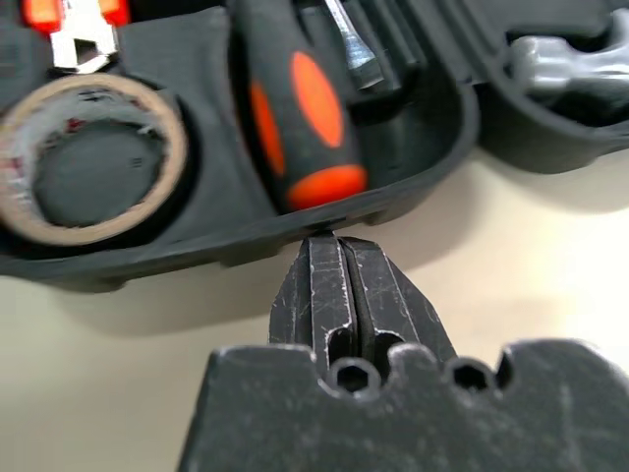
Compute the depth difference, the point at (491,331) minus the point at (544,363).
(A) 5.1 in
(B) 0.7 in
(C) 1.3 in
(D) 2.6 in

(D) 2.6 in

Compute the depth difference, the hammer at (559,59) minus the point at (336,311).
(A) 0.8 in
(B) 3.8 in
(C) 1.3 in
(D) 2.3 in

(D) 2.3 in

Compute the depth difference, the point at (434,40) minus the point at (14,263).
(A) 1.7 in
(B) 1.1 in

(B) 1.1 in

